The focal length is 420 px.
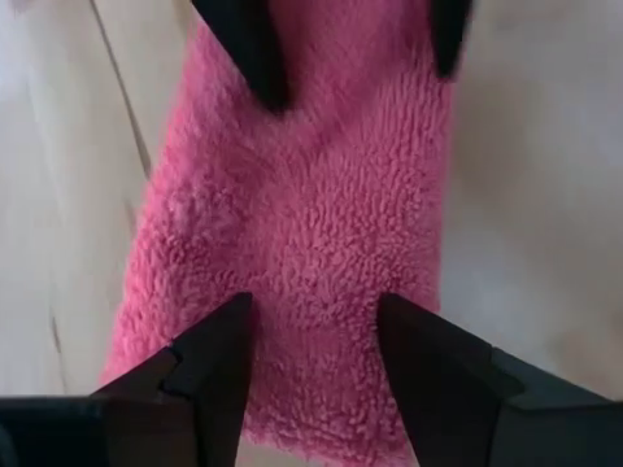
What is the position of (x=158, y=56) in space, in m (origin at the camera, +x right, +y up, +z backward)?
(-0.065, 0.075, -0.173)

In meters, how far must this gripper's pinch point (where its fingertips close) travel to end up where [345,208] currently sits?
0.03

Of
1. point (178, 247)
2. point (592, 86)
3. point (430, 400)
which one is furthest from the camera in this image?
point (592, 86)

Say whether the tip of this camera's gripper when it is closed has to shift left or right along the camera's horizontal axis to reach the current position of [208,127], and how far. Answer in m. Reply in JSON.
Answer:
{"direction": "left", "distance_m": 0.030}

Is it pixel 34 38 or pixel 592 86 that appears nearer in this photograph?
pixel 592 86

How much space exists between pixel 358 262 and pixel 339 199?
1.8cm

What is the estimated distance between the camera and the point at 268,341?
103 mm

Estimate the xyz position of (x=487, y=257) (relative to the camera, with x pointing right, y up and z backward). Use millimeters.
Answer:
(51, -7, -127)

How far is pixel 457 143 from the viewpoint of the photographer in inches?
5.43

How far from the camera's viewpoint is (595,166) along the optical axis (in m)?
0.13

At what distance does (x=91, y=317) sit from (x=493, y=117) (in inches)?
6.00

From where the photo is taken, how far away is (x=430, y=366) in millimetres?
78

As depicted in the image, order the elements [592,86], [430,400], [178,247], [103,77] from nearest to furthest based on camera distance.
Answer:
[430,400], [178,247], [592,86], [103,77]

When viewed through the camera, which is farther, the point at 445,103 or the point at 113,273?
the point at 113,273

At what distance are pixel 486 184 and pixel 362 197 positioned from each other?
1.80 inches

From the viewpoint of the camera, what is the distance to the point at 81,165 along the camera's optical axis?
0.539 feet

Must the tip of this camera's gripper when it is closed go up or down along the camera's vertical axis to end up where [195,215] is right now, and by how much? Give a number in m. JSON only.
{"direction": "up", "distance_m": 0.025}

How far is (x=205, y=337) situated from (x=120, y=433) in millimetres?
41

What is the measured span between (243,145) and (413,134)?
4.6 cm

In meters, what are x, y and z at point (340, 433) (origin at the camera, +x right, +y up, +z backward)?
(0.007, -0.046, -0.097)

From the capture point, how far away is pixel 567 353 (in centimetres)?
11.6

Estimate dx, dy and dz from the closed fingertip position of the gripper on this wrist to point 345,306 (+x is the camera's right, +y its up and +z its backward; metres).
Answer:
(0.007, 0.002, 0.005)

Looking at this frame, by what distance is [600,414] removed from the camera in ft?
0.14

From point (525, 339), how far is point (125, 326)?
10.6cm

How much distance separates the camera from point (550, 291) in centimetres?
12.1

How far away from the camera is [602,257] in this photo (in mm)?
121

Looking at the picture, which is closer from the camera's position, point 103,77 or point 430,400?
point 430,400
